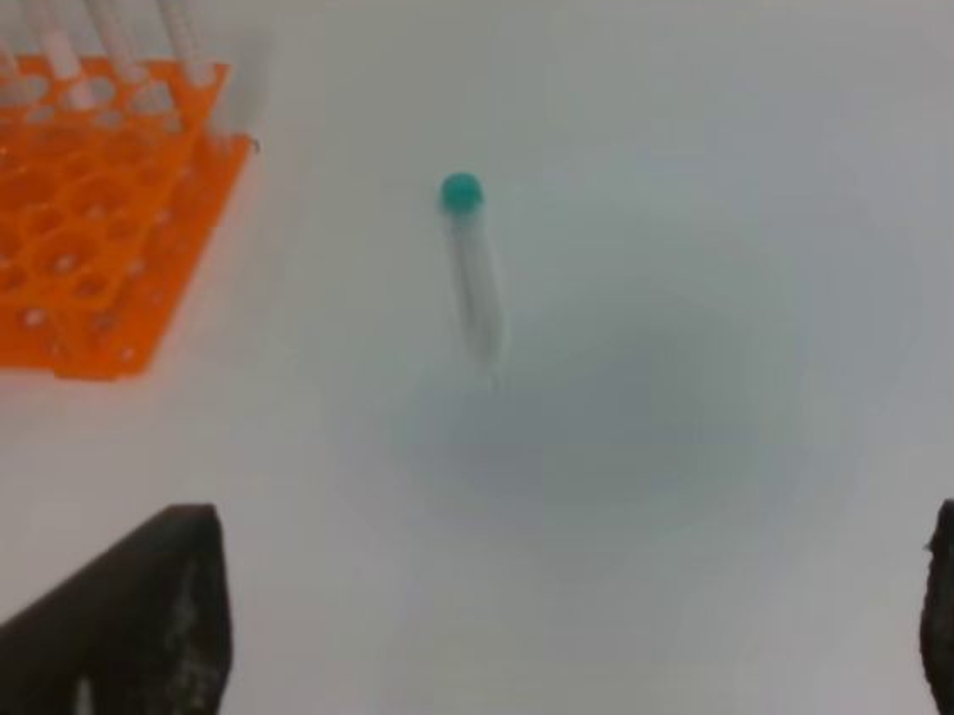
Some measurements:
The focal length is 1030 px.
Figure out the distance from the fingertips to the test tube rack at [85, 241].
The test tube rack at [85, 241] is 397 mm away.

